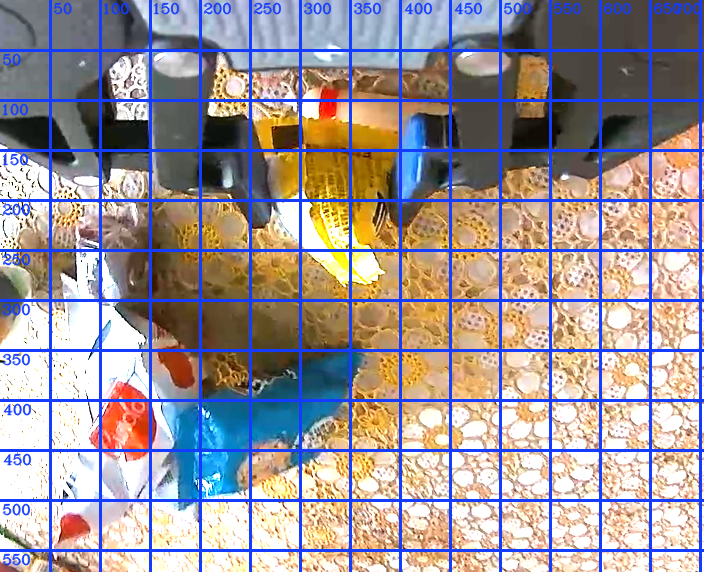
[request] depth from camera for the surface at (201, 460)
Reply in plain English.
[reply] In camera coordinates, the surface at (201, 460) has a depth of 18.8 cm.
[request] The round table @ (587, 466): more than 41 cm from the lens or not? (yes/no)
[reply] No
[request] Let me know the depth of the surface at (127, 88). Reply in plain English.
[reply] The surface at (127, 88) is at a depth of 17.9 cm.
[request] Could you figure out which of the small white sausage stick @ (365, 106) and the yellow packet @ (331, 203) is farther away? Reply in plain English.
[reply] Of the small white sausage stick @ (365, 106) and the yellow packet @ (331, 203), the one with the larger depth is the small white sausage stick.
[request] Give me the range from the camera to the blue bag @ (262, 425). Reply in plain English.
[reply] Seen from the camera, the blue bag @ (262, 425) lies at a depth of 19.6 cm.
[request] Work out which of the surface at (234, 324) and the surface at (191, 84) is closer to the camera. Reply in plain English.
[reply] Comparing how far the surface at (234, 324) and the surface at (191, 84) are from the camera, the nearer is the surface at (191, 84).
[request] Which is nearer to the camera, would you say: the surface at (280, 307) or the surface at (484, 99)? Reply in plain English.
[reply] Between the surface at (280, 307) and the surface at (484, 99), the one that comes first in depth is the surface at (484, 99).
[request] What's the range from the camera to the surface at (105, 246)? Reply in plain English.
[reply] The z-distance from the camera to the surface at (105, 246) is 19.0 cm.
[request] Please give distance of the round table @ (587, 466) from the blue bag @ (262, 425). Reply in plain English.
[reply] The round table @ (587, 466) and the blue bag @ (262, 425) sit about 17.5 cm from each other.
